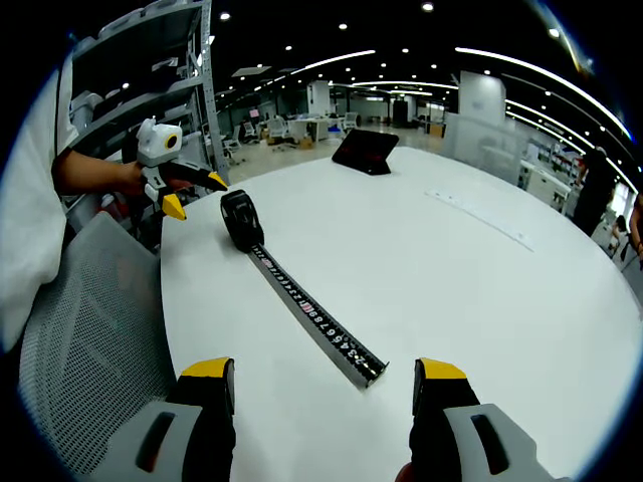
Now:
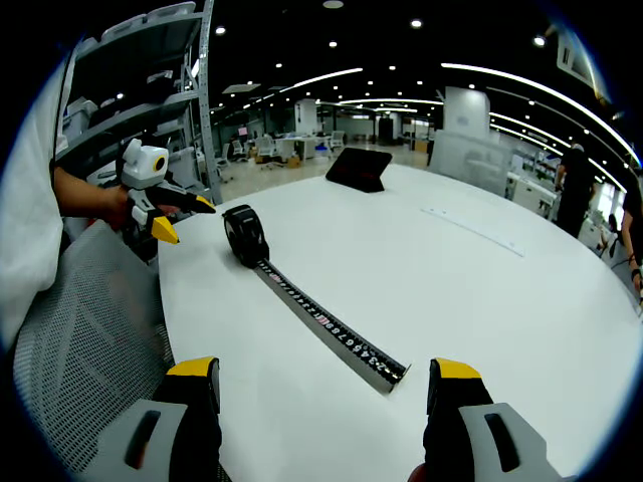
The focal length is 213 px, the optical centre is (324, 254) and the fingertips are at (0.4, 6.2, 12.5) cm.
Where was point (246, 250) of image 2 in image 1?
[241, 235]
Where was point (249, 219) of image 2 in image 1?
[242, 204]
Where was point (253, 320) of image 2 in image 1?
[242, 306]
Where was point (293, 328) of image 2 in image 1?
[281, 317]
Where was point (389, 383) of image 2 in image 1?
[364, 378]
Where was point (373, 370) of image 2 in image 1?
[350, 363]
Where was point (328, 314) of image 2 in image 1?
[313, 302]
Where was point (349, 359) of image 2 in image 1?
[329, 351]
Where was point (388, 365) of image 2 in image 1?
[367, 359]
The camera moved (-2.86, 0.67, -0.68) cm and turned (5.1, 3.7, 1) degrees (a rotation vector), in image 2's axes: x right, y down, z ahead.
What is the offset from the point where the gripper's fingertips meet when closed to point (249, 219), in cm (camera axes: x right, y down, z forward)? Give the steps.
In image 1: (242, 204)
Lens distortion: too large to triangulate
Estimated depth ≈ 29.2 cm
Right of the camera ≈ -10.9 cm
Down from the camera ≈ -5.1 cm
From the fingertips = (right, down, depth) - fingertips = (-10.9, -5.1, 29.2) - (0.4, 6.2, 12.5) = (-11.3, -11.3, 16.7) cm
Would closing now pinch that exact spot? no
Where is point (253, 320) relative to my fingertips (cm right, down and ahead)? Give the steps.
In image 1: (242, 306)
Lens distortion: small
With the camera's turn undone = (242, 306) rotated by (-5.1, -3.7, -1) degrees = (224, 330)
Parallax in x = 224 - 253 = -29 px
Pixels from centre = 224 - 324 = -100 px
Depth = (focal length × move right - pixels from centre × move ahead) / parallax = (213 × (-2.86) - (-100) × (-0.68)) / (-29) = (-609.18 - 68) / (-29) = -677.18 / (-29) = 23.4 cm
Right of the camera ≈ -8.4 cm
Down from the camera ≈ 7.8 cm
From the fingertips = (right, down, depth) - fingertips = (-8.4, 7.8, 23.4) - (0.4, 6.2, 12.5) = (-8.8, 1.6, 10.9) cm
Would closing now pinch that exact spot? no
